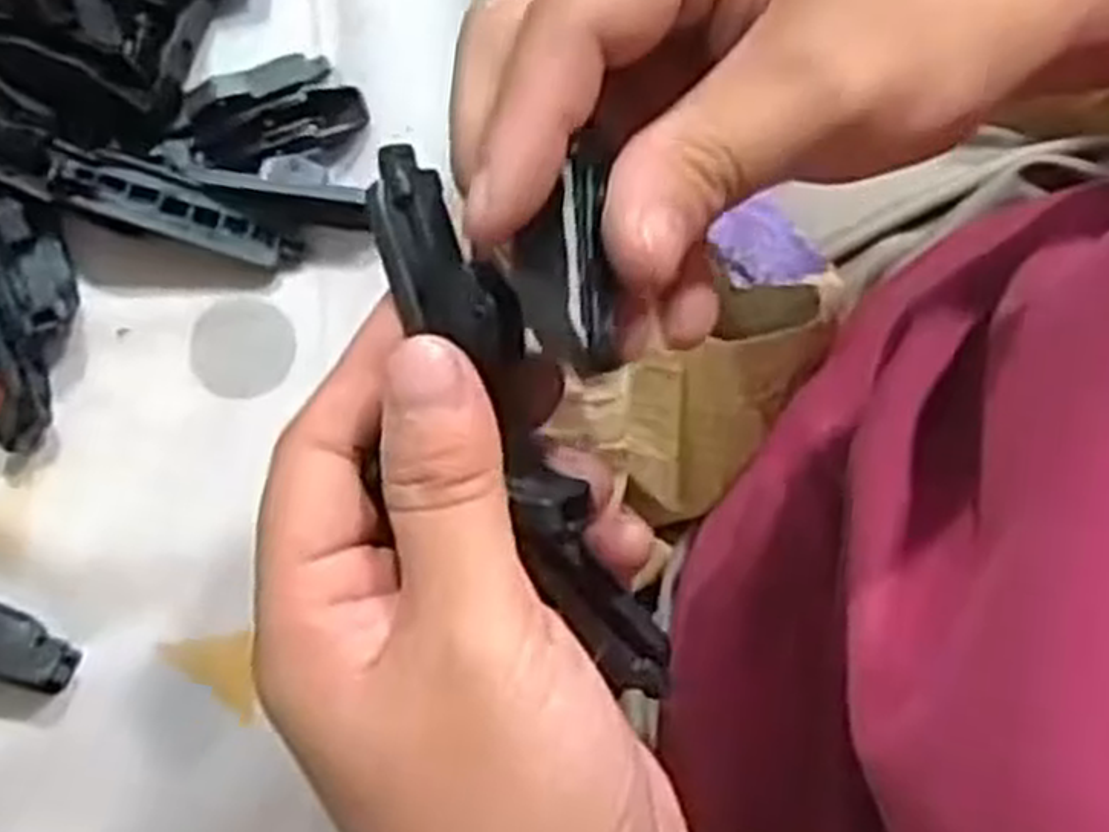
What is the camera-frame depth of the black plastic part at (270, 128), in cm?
37.8
